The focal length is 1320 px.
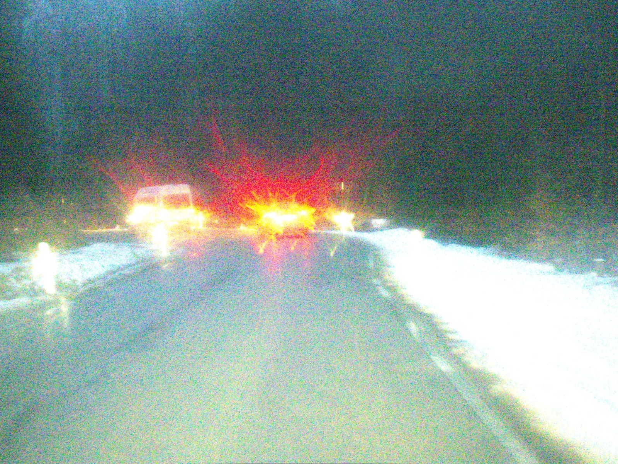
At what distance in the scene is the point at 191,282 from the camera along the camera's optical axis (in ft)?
130

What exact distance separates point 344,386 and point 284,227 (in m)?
42.2

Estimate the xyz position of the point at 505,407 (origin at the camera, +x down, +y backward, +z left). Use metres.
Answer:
(1.32, -10.02, -1.48)

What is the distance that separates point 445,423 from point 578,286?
51.6ft

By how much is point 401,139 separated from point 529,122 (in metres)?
25.1

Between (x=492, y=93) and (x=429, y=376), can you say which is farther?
(x=492, y=93)

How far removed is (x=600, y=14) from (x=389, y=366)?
1710cm

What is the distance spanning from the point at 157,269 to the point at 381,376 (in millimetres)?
28863

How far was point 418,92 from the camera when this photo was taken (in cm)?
6549

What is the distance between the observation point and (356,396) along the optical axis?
34.3 feet

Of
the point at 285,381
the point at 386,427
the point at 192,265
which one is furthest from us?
the point at 192,265

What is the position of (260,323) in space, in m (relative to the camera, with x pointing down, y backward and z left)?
(1.12, -16.30, 0.60)

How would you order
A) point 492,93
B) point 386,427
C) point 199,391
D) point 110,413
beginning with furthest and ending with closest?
1. point 492,93
2. point 199,391
3. point 110,413
4. point 386,427

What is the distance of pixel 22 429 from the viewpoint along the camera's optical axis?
29.8 feet

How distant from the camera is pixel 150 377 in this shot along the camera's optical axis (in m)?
11.3

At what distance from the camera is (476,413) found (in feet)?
31.3

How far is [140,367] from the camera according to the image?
1233 centimetres

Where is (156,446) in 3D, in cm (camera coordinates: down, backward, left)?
(132, -821, 95)

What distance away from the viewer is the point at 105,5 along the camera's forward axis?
53748 mm

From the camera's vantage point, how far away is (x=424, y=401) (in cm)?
1029

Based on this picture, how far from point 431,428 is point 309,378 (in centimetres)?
255

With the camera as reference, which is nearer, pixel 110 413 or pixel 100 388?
pixel 110 413

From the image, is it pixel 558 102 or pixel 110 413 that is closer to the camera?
pixel 110 413
